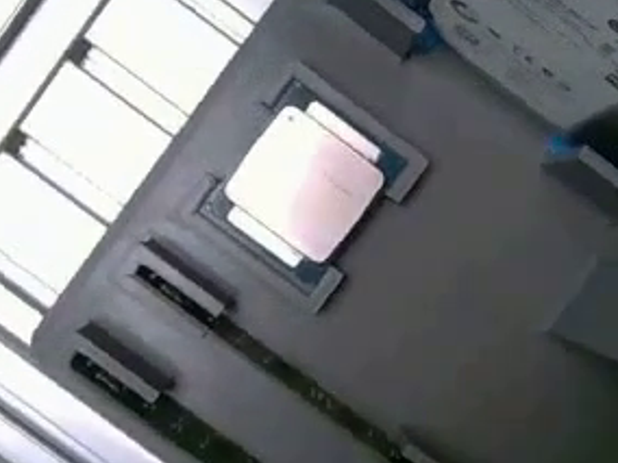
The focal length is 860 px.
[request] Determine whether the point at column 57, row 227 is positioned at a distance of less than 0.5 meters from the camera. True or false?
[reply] true
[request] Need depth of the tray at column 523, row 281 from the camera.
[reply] 0.299 meters
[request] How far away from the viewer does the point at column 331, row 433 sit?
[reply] 0.298 meters
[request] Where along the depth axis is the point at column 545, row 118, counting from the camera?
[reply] 0.286 meters
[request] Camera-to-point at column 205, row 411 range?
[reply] 0.297 meters
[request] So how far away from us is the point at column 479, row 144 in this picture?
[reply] 0.298 meters
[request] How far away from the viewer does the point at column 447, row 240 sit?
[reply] 0.298 meters
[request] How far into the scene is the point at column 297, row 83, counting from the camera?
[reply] 0.288 meters
